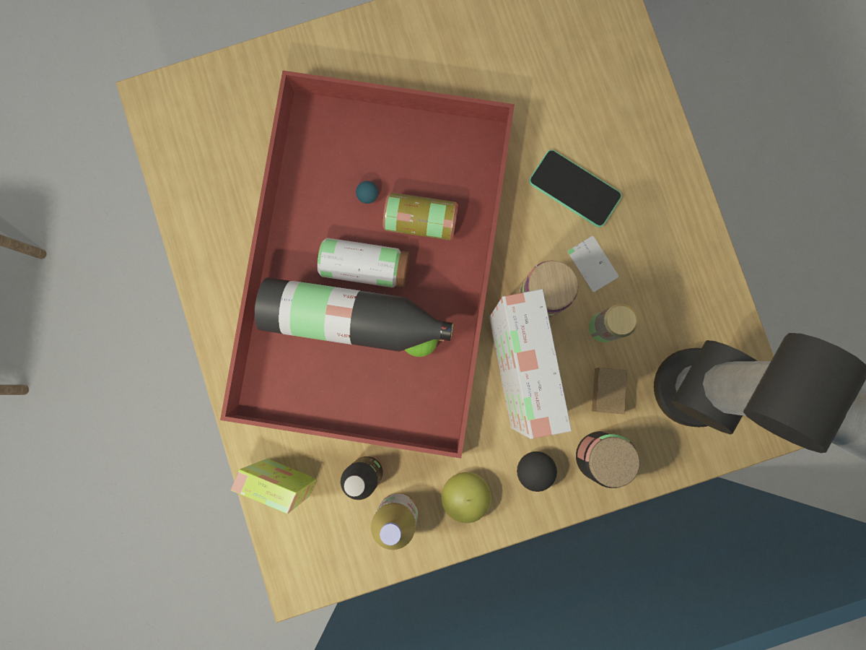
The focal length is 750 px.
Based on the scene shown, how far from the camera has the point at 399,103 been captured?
1.330 meters

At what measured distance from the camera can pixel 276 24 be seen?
215.3 cm

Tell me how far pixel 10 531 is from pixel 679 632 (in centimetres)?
180.5

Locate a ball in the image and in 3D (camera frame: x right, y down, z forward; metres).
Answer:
[366,192], at (-0.114, -0.228, 1.293)

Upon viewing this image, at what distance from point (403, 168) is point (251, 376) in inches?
17.89

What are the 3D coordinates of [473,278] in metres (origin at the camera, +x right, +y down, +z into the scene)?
(0.072, -0.082, 1.318)

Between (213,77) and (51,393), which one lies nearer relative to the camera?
(213,77)

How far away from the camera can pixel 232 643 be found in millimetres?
2003

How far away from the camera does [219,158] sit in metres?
1.345

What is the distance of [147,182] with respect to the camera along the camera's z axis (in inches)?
52.86

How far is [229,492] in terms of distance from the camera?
2.038 meters

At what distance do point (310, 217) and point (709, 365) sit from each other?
711 mm

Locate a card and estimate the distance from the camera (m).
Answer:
[592, 263], 1.319 m

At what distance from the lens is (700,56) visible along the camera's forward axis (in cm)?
213.0

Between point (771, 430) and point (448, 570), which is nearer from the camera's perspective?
point (771, 430)

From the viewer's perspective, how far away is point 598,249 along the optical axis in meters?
1.322

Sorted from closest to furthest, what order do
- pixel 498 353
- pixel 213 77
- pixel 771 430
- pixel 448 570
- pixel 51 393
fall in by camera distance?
pixel 771 430 < pixel 498 353 < pixel 213 77 < pixel 448 570 < pixel 51 393

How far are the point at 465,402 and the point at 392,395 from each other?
144 millimetres

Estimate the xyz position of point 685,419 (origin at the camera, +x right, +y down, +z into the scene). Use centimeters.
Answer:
(42.5, 15.8, 126.0)
